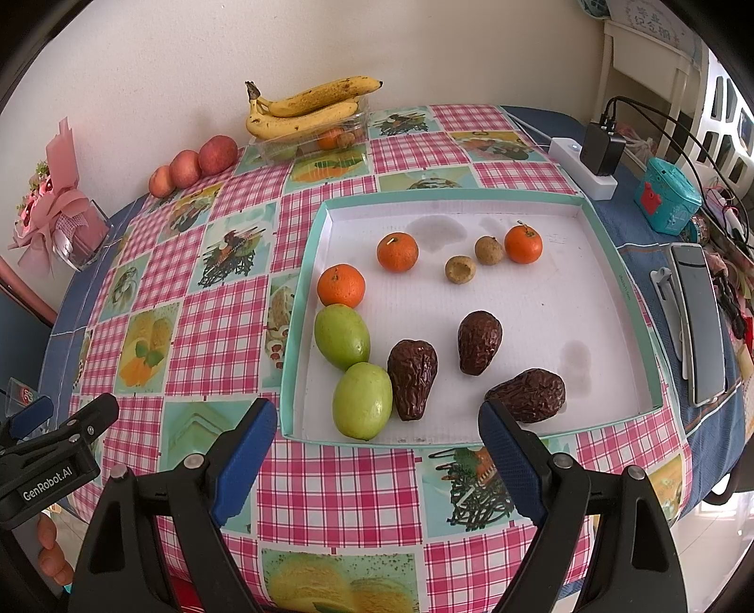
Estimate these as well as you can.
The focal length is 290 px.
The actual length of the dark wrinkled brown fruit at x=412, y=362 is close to 5.5 cm.
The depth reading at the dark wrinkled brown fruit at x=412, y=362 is 18.9 cm.
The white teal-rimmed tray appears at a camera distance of 21.3 cm.
